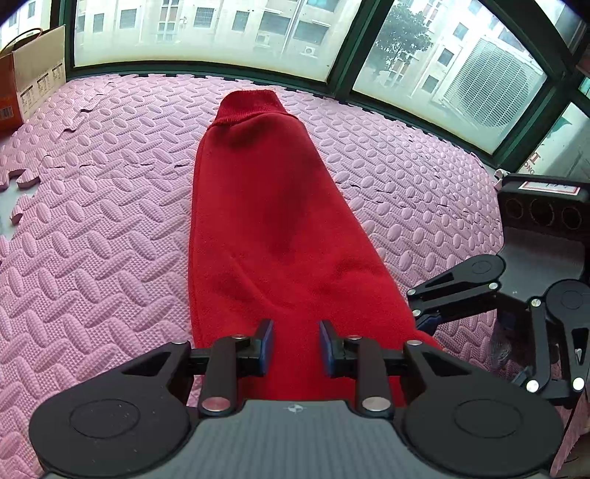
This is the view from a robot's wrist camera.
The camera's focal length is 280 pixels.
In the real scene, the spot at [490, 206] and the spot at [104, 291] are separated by 63 centimetres, point to point.
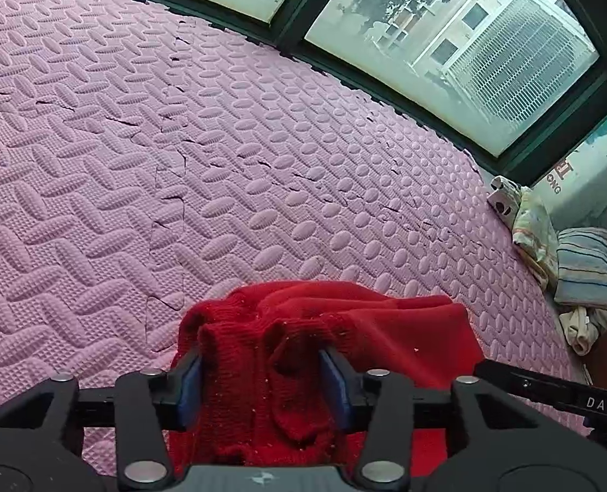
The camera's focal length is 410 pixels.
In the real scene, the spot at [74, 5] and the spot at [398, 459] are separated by 52 centimetres, point to point.
